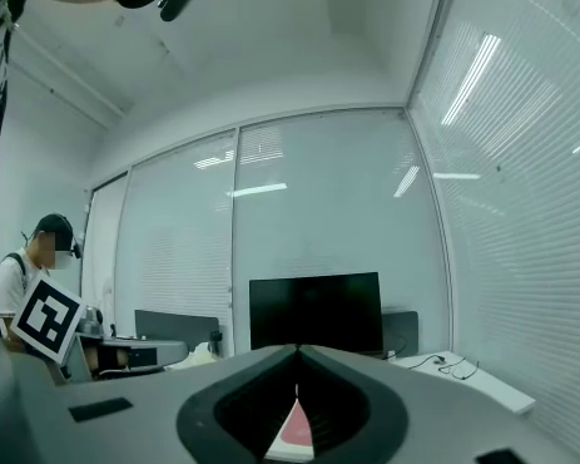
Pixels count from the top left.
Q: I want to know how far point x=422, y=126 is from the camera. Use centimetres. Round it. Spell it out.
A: one hundred two centimetres
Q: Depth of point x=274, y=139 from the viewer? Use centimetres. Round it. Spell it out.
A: one hundred thirty-three centimetres
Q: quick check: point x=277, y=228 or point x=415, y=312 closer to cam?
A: point x=415, y=312
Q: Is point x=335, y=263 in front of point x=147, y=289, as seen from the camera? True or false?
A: true
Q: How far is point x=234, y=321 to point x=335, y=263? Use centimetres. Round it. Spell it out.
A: sixty-nine centimetres
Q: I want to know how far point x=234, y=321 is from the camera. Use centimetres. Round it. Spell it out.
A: one hundred four centimetres
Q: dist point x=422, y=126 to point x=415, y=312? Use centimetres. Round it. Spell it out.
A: one hundred sixteen centimetres
